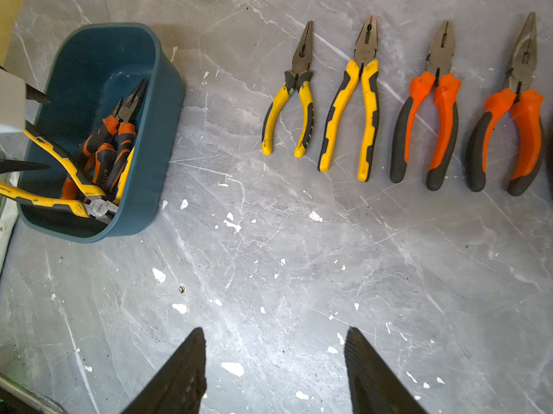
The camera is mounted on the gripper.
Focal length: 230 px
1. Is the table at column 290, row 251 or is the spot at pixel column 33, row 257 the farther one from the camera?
The spot at pixel column 33, row 257.
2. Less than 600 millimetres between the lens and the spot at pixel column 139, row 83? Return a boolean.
True
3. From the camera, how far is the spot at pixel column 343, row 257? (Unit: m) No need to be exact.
0.25 metres.
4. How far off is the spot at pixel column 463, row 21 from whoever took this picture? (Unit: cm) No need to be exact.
26 centimetres.
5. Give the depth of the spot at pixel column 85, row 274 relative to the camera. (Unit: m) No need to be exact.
0.32 metres.
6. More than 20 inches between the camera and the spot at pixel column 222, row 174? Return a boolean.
False
